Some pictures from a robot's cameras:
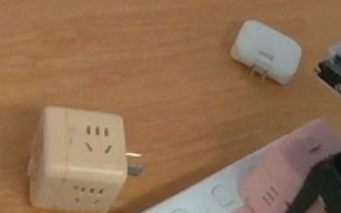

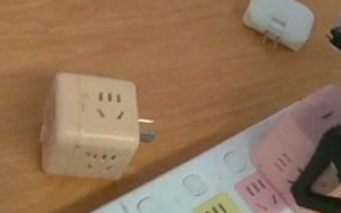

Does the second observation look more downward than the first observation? Yes.
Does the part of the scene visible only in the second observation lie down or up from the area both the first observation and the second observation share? Down.
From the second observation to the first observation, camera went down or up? Up.
